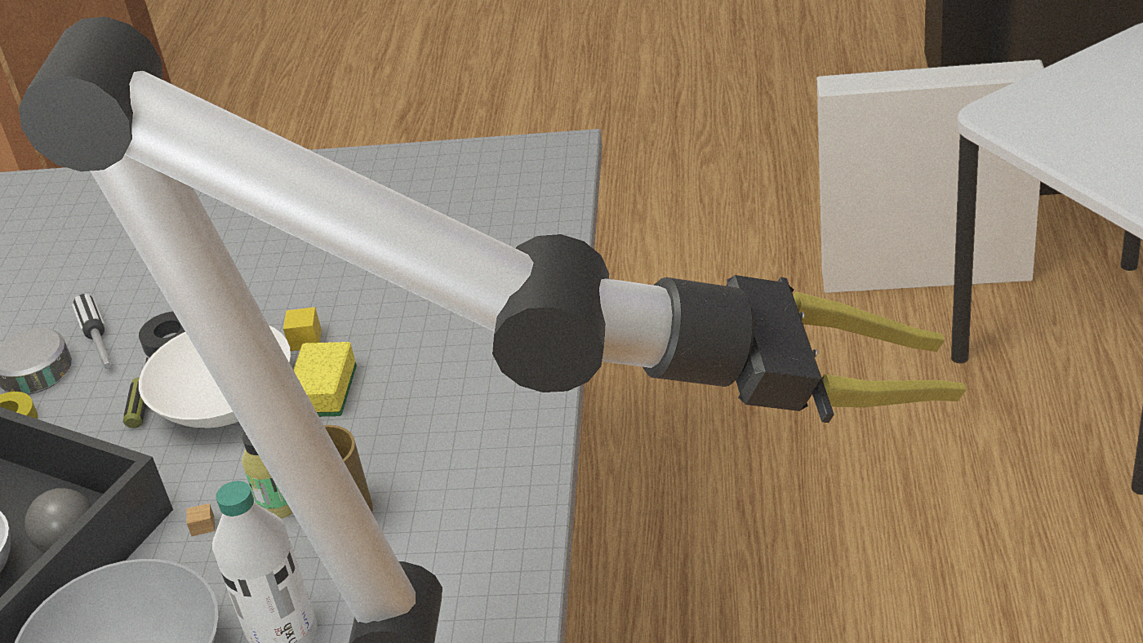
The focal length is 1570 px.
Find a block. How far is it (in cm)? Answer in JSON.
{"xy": [301, 327], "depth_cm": 176.9}
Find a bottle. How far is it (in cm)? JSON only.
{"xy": [260, 570], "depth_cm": 136.5}
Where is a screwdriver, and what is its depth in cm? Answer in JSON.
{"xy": [135, 404], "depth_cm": 171.5}
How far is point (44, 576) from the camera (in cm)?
146.2
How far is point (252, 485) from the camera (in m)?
1.556
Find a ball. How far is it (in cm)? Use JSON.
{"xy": [53, 516], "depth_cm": 152.9}
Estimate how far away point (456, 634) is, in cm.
143.3
